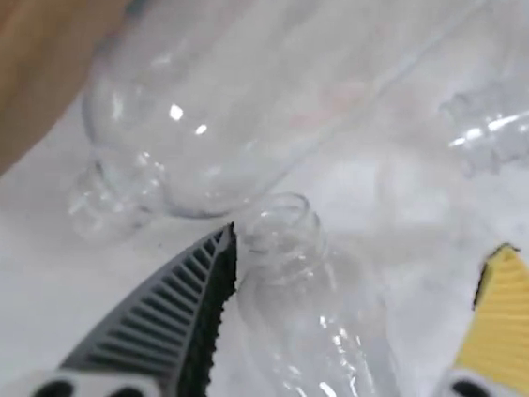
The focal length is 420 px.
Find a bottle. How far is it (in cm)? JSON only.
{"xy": [312, 312], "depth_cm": 14.4}
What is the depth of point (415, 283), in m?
0.138
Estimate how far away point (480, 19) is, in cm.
10.3
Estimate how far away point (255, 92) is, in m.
0.110
